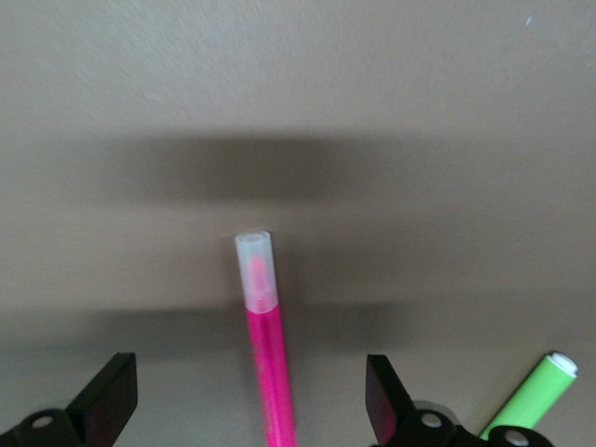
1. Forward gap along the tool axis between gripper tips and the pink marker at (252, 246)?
22 mm forward.
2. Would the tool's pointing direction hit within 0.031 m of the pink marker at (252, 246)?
no
